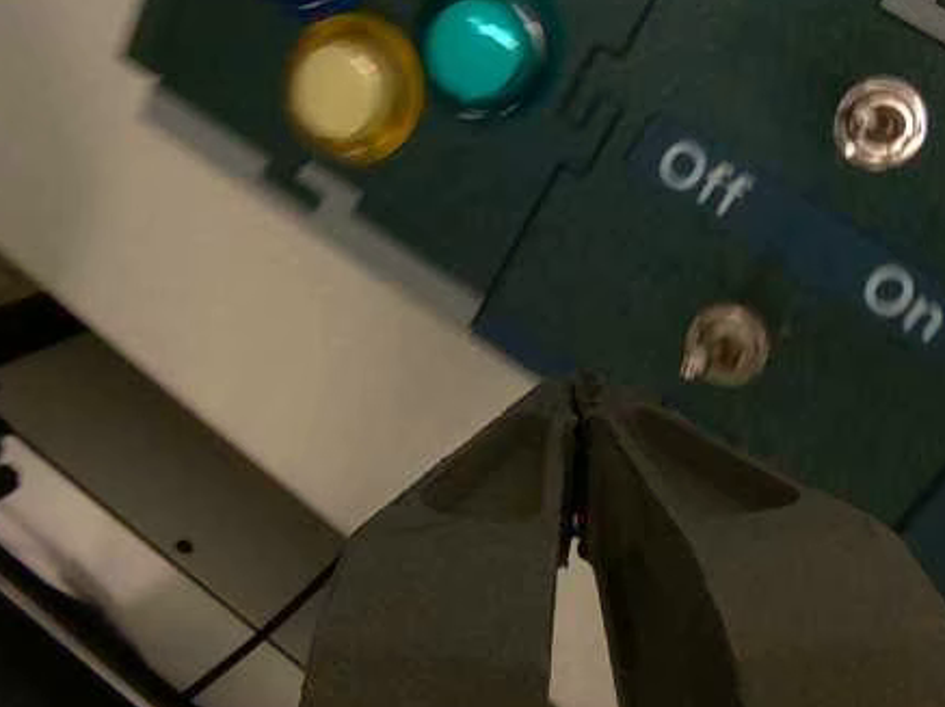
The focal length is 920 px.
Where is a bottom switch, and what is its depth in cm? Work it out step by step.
Pixel: (723, 349)
Endpoints: (684, 344), (770, 344)
Span in pixels = 770 − 684 = 86 px
True span ≈ 1.7 cm
Distance from the camera = focal length × true span ÷ span in pixels = 920 × 1.7 ÷ 86 = 18.2 cm
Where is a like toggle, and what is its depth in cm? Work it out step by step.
Pixel: (881, 124)
Endpoints: (833, 124), (928, 124)
Span in pixels = 928 − 833 = 95 px
True span ≈ 1.7 cm
Distance from the camera = focal length × true span ÷ span in pixels = 920 × 1.7 ÷ 95 = 16.5 cm
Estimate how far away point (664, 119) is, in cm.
18.3
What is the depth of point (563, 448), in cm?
10.8
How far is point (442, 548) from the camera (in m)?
0.08
